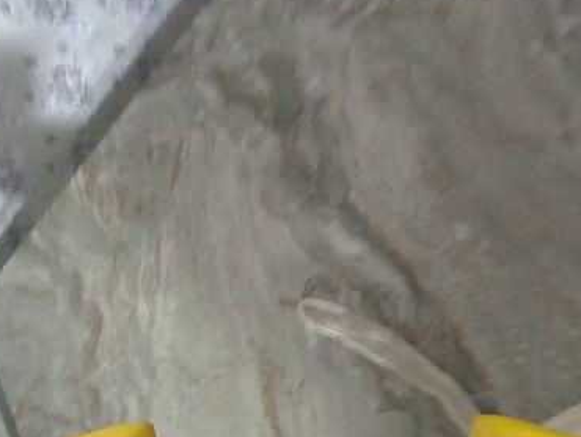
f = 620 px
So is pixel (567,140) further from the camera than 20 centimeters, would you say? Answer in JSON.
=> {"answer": true}
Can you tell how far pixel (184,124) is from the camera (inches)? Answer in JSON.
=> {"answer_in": 21.5}
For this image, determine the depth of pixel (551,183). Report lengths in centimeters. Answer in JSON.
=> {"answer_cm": 34.4}
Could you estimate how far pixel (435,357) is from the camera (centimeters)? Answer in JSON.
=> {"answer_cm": 34.8}
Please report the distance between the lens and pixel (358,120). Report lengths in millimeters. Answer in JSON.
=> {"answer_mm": 438}
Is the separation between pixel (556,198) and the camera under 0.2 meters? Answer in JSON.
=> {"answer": false}
